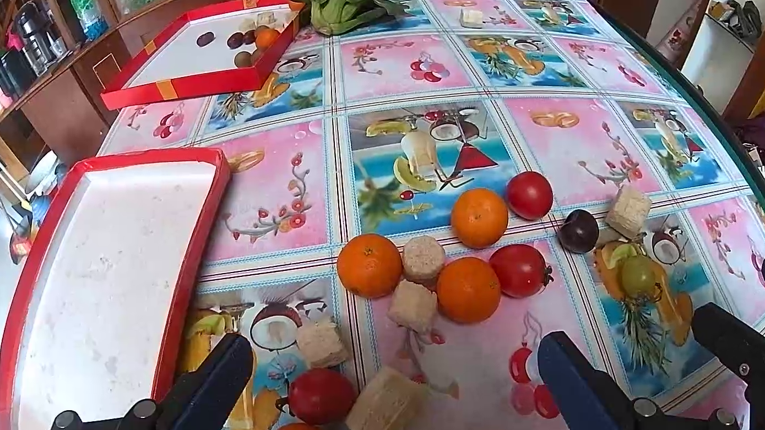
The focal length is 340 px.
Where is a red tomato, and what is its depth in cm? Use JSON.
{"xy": [520, 266], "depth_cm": 17.6}
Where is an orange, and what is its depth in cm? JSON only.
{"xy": [467, 286], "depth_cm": 16.8}
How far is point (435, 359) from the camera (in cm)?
17.8
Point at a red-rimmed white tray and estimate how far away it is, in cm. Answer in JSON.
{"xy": [134, 256], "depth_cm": 21.0}
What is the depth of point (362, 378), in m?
0.174
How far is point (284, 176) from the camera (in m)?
0.253
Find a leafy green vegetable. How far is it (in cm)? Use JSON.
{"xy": [342, 0], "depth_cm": 34.3}
